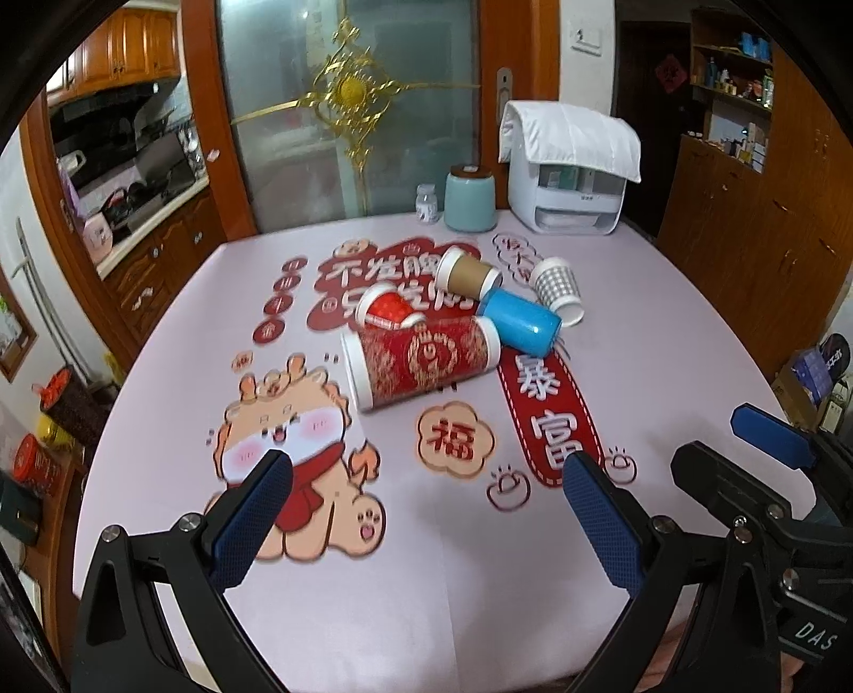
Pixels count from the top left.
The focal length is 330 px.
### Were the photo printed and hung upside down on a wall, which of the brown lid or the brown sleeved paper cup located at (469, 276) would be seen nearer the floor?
The brown lid

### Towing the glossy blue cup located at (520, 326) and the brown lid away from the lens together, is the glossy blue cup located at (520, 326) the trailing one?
Yes

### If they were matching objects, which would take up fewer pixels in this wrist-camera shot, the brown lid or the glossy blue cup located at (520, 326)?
The brown lid

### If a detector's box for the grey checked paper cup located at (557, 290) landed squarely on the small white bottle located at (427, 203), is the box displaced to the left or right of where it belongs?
Left

